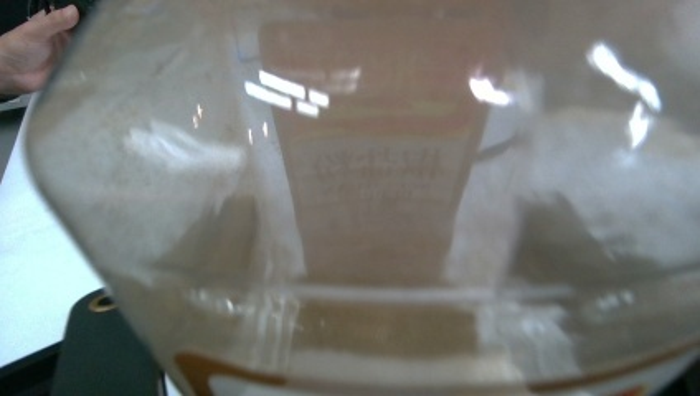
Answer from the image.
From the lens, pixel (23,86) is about 16.8 inches away.
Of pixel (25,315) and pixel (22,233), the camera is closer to pixel (25,315).
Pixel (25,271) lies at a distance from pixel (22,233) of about 1.7 inches.
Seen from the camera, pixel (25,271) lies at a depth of 9.0 inches.
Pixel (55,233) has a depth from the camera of 9.9 inches.
